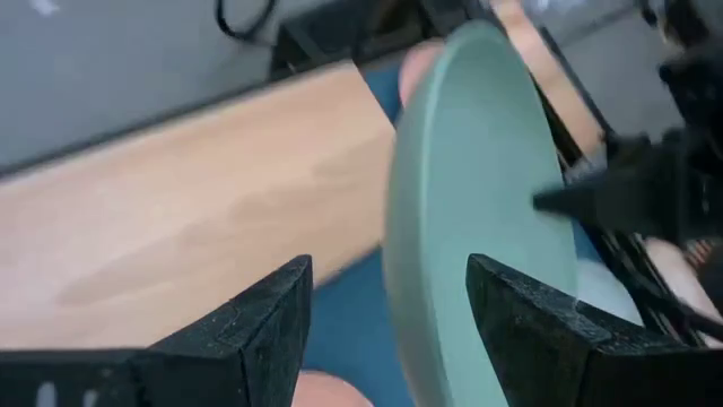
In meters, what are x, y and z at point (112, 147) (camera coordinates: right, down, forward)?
(-0.215, -0.050, 0.309)

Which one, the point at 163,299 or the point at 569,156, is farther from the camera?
the point at 569,156

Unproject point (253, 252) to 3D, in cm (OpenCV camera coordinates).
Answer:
(-10.1, 4.2, 33.5)

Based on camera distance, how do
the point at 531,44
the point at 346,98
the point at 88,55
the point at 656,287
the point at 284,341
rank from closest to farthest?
the point at 284,341 < the point at 346,98 < the point at 656,287 < the point at 531,44 < the point at 88,55

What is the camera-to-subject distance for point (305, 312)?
92 mm

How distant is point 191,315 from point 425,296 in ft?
0.837

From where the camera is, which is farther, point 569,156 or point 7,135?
point 7,135

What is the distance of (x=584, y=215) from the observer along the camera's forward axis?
23.0 centimetres

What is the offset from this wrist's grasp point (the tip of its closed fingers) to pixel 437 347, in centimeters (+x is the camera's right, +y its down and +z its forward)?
(1.2, 2.4, 0.2)

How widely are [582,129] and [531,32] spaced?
0.192 metres

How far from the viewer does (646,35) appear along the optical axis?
231.0 centimetres

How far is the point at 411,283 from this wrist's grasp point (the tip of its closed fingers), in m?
0.010

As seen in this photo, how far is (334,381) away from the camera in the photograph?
352mm

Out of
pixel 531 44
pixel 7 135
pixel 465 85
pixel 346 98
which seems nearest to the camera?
pixel 465 85

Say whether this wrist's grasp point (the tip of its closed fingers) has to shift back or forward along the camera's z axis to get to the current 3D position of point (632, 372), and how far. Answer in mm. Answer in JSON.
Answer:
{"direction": "back", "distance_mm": 59}

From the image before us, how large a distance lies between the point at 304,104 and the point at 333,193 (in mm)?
103

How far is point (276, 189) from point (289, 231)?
0.142ft

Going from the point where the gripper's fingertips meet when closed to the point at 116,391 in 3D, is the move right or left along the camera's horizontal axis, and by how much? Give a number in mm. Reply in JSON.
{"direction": "left", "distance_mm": 35}

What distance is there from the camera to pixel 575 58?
78.49 inches

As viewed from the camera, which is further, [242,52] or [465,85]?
[242,52]

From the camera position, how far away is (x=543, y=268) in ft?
0.772

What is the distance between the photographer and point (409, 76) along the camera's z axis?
487 millimetres

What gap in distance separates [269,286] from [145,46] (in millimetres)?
1472

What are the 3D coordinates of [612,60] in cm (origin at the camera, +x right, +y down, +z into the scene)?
(146.6, -86.2, 213.6)

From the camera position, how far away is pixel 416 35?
52.3cm

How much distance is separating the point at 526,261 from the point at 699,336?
59.5cm

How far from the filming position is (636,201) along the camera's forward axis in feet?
0.720
